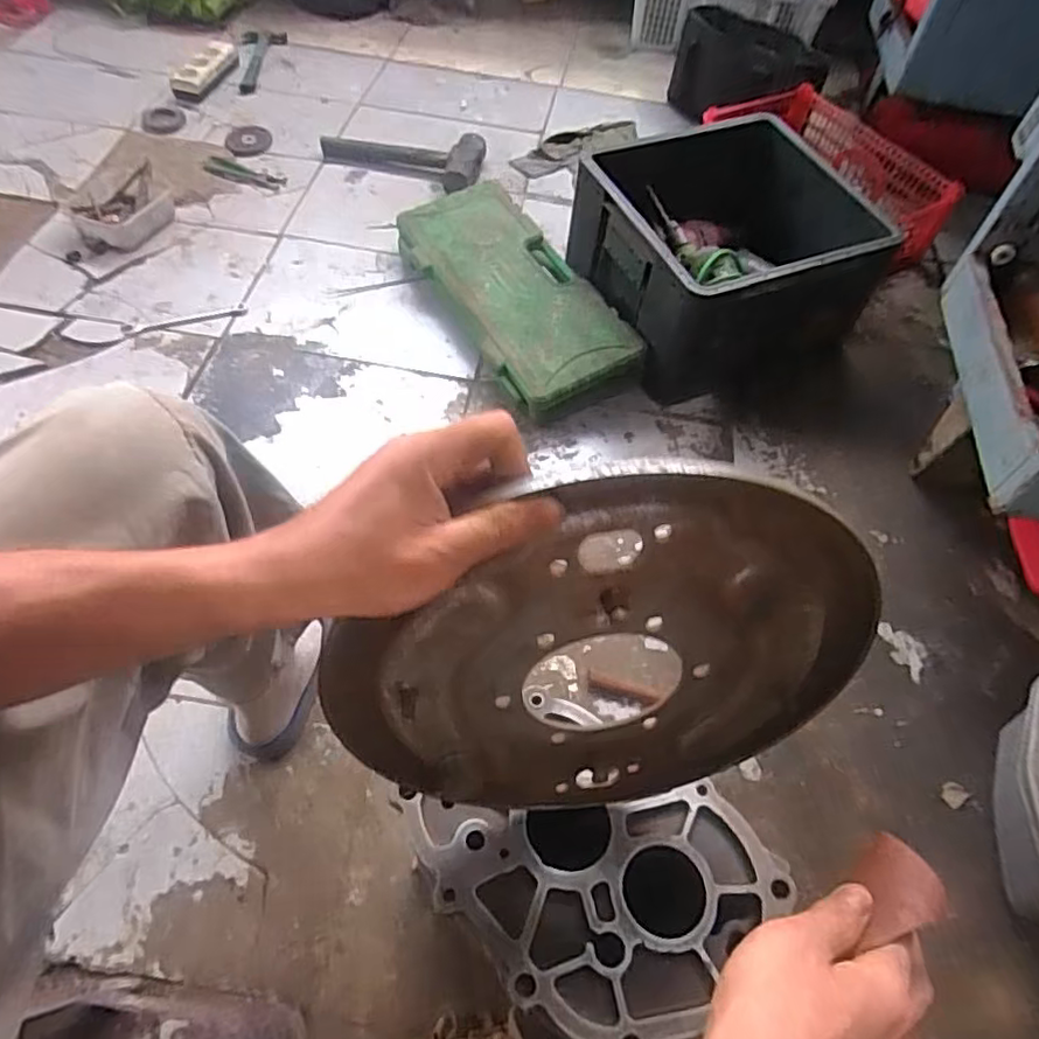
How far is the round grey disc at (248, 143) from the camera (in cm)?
143.8
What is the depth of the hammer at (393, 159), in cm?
139.2
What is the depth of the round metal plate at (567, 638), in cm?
39.4
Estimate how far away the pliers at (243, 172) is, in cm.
137.1
